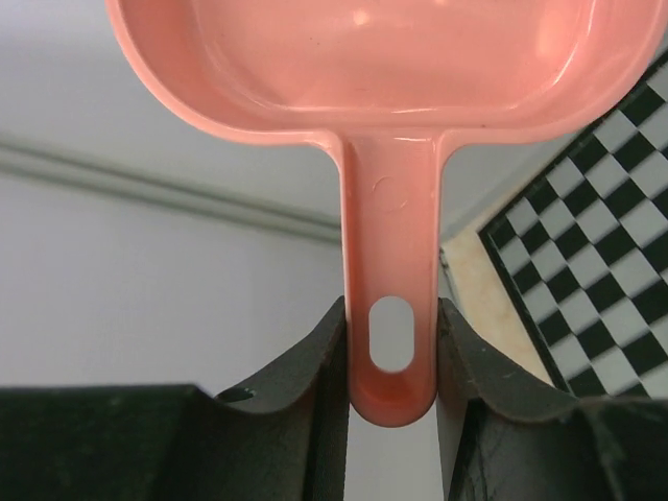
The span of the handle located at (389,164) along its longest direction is 8.1cm.
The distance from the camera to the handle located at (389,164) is 12.1cm.
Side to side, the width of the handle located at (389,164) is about 2.5cm.
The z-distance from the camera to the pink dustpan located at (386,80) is 13.7cm.
